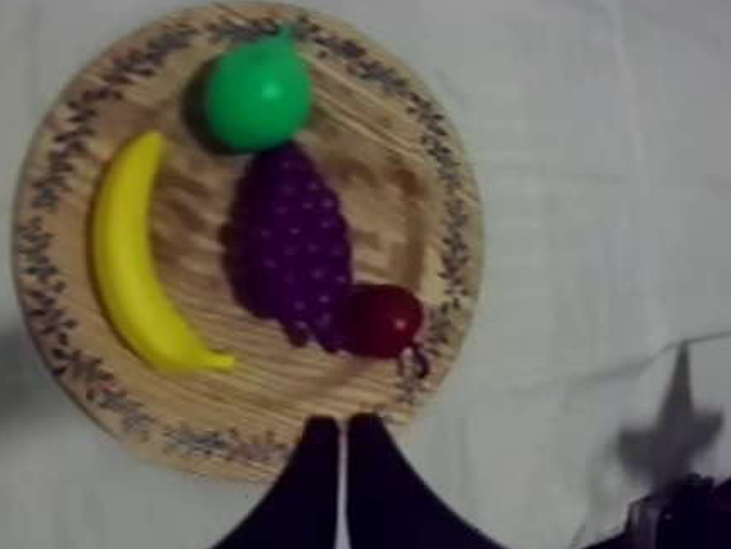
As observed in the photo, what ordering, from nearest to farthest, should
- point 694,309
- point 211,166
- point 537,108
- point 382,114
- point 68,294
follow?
point 68,294 → point 211,166 → point 382,114 → point 537,108 → point 694,309

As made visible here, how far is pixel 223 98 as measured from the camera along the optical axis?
14.68 inches

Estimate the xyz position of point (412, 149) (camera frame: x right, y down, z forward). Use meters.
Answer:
(0.035, -0.092, 0.474)

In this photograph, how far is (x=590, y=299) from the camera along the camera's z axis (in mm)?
552

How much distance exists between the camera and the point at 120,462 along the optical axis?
0.385 meters

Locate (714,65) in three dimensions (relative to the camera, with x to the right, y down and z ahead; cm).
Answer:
(41.9, -24.8, 66.9)

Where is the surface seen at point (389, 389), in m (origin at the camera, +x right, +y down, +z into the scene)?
(0.017, 0.080, 0.455)

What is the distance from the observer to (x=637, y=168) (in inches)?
23.23

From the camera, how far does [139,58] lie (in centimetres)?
39.3

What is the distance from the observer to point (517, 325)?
51.6cm

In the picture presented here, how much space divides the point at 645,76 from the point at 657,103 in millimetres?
30

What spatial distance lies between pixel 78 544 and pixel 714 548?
50.4cm

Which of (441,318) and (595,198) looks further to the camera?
(595,198)

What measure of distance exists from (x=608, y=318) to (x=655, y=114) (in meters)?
0.224

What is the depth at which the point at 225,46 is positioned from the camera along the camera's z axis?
41.9cm

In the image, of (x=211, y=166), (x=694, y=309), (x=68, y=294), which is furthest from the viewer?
(x=694, y=309)

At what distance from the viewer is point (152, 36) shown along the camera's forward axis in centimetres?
39.6

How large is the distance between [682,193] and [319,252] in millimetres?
431

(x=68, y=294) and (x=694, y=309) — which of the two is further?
(x=694, y=309)

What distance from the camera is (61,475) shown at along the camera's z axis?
1.208 feet

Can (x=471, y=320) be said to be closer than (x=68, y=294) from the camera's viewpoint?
No

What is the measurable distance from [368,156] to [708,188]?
413 millimetres

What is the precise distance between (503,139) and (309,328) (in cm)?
24.0
